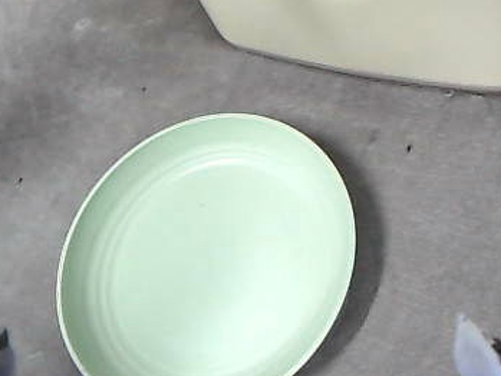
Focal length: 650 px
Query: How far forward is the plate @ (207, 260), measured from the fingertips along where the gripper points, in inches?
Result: The plate @ (207, 260) is 10 in ahead.
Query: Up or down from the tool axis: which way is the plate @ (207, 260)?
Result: It's down.
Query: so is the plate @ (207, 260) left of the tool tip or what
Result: yes
